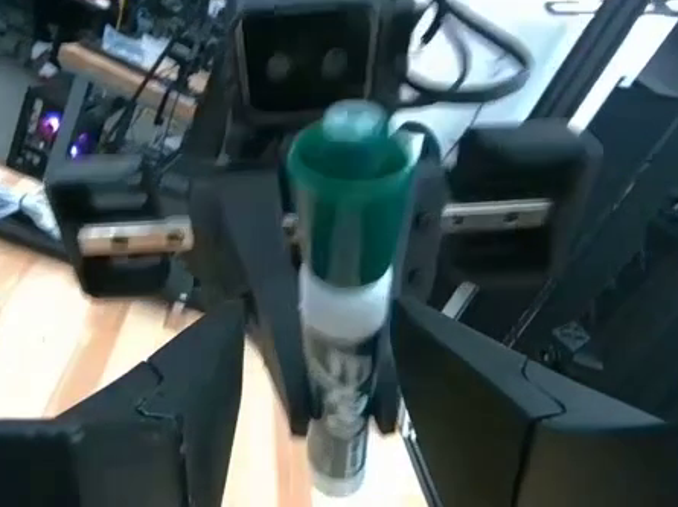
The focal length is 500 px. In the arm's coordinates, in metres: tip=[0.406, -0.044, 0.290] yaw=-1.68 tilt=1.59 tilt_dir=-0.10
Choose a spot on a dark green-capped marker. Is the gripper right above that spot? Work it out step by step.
Dark green-capped marker: at (351, 162)
Spot straight below the gripper: (302, 364)
Offset right in the image ≈ -0.015 m, ignoring height (the point only appears right of the landing spot because of the viewpoint)
Offset up in the image ≈ -0.028 m, ignoring height (the point only appears above the landing spot because of the viewpoint)
Image right, in the arm's axes = (cos(yaw), sin(yaw)) = (cos(-1.68), sin(-1.68)) = (-0.109, -0.994)
Image up, in the arm's axes = (-sin(yaw), cos(yaw)) = (0.994, -0.109)
Move = offset right * image right + offset up * image up = -0.015 * (-0.109, -0.994) + (-0.028) * (0.994, -0.109) = (-0.026, 0.018) m
Target = tip + move = (0.406, -0.044) + (-0.026, 0.018) = (0.380, -0.026) m
Distance to move = sqrt((-0.026)^2 + 0.018^2) = 0.032 m
Lined up (within 0.02 m)? 0.032 >= 0.02, so no
